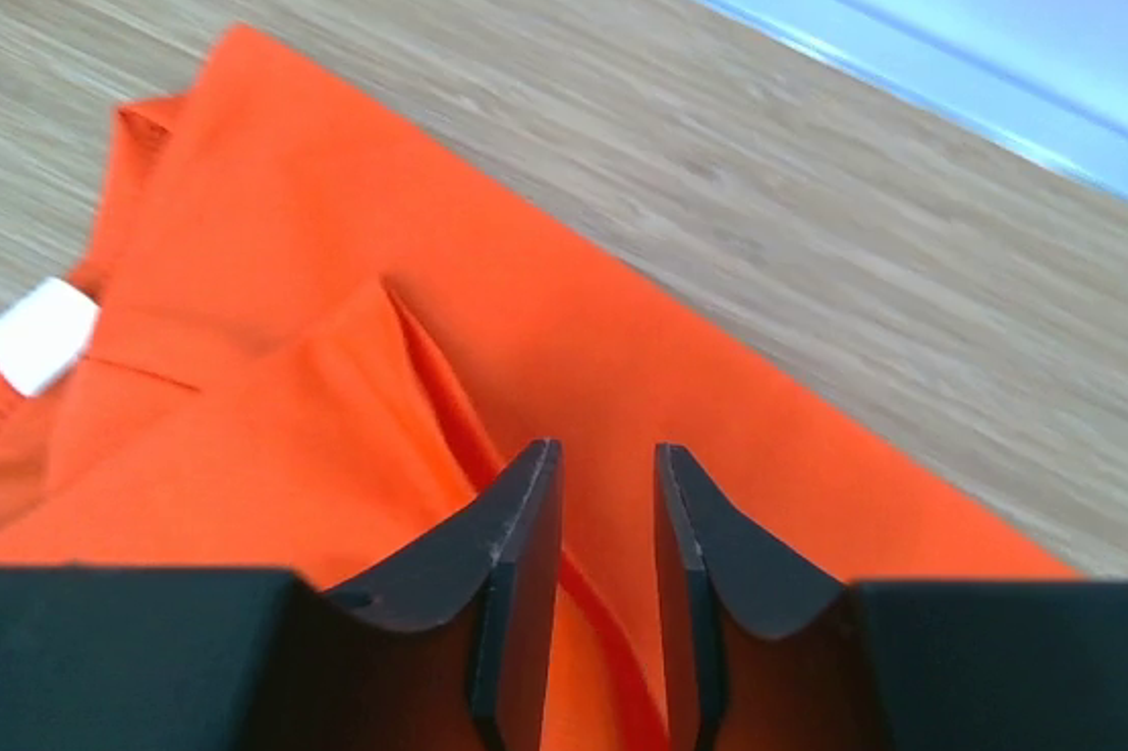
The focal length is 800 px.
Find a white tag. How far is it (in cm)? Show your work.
Position in the image: (37, 338)
Opposite edges: (16, 304), (71, 365)
Span in the image = sqrt((71 - 16)^2 + (365 - 304)^2) = 82 px
True span: about 2.0 cm
Depth = focal length * true span / span in the image = 800 * 2.0 / 82 = 19.5 cm
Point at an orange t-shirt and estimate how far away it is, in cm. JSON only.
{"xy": [345, 324], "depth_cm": 19.7}
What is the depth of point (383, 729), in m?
0.048
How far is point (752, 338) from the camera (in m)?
0.218
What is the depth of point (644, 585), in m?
0.199
